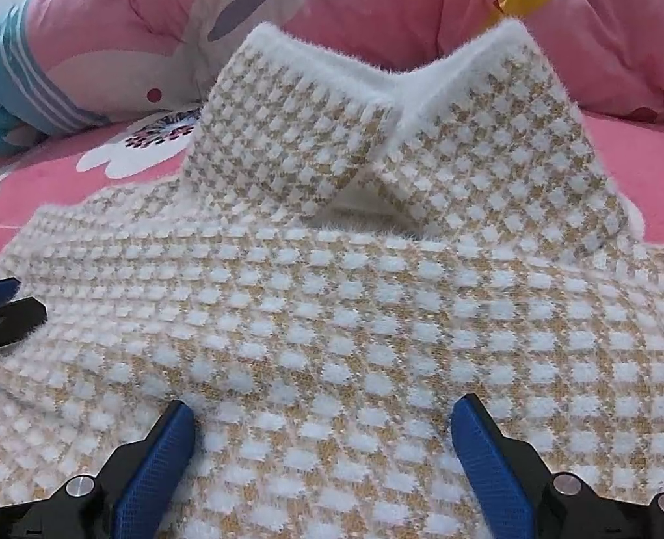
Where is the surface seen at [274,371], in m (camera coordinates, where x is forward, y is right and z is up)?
(0.117, -0.017, -0.031)

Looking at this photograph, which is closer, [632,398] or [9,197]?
[632,398]

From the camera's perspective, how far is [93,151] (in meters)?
0.43

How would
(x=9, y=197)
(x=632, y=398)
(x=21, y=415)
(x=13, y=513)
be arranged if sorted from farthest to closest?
(x=9, y=197), (x=21, y=415), (x=632, y=398), (x=13, y=513)

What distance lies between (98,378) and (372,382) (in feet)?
0.31

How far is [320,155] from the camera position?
0.17 metres

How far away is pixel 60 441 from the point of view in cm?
10.7

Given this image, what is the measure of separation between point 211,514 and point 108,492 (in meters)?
0.03

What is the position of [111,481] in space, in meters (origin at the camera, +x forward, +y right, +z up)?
(0.069, -0.049, -0.046)

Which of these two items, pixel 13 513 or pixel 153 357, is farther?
pixel 153 357

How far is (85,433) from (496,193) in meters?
0.18

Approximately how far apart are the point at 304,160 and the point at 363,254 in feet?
0.21

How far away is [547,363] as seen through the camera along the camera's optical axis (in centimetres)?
10.7

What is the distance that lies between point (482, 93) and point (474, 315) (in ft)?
0.30

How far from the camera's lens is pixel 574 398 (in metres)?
0.10

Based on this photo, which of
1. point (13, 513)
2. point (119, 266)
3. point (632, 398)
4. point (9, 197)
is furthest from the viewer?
point (9, 197)

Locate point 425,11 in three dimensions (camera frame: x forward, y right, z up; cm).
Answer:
(32.8, 9.3, 25.6)

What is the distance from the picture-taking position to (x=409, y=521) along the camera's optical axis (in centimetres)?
8.3

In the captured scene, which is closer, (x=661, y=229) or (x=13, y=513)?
(x=13, y=513)

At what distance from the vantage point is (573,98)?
0.31 m

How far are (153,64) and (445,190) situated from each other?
0.46 meters

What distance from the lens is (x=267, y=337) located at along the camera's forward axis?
0.13m

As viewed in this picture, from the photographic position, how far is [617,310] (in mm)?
112
